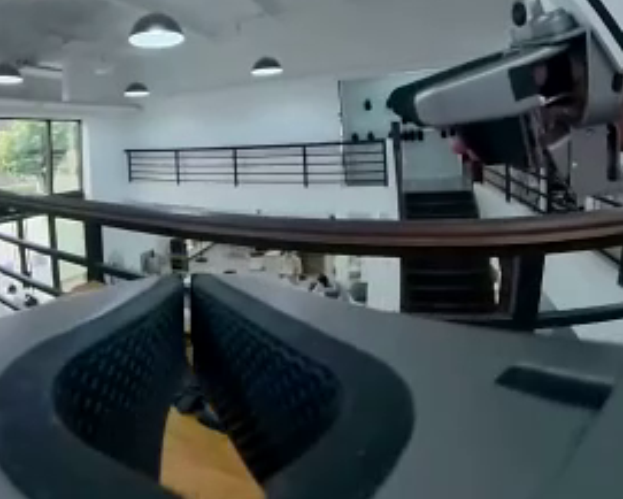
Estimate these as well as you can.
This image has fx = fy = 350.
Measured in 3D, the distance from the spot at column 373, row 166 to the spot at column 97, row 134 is six hundred ten centimetres.
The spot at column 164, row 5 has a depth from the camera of four hundred twenty-two centimetres.
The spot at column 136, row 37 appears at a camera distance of two hundred thirty-two centimetres.
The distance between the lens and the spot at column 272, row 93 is six hundred seventy-two centimetres.
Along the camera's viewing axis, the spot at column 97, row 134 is six hundred thirty-two centimetres out.
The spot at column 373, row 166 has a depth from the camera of seven hundred fifty-five centimetres.
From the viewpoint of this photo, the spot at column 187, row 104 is six hundred eighty-five centimetres away.
